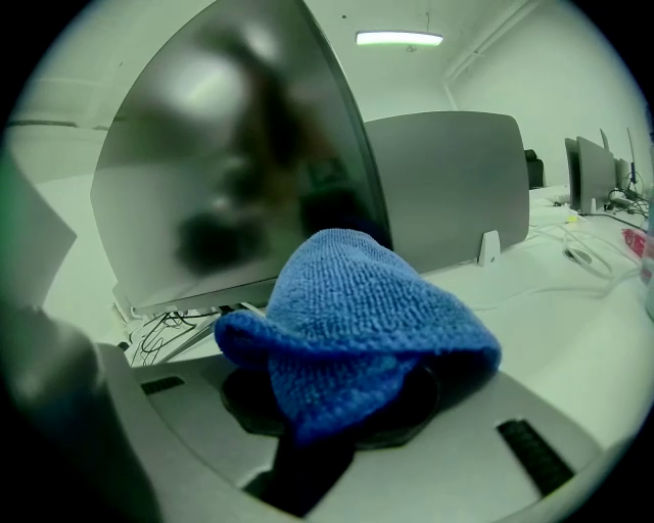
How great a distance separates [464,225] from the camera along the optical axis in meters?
0.206

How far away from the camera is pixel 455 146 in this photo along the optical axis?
0.161 meters

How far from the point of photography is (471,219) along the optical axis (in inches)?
7.77

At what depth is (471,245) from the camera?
0.216 m

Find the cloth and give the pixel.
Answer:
[347,317]

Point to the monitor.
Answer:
(236,153)
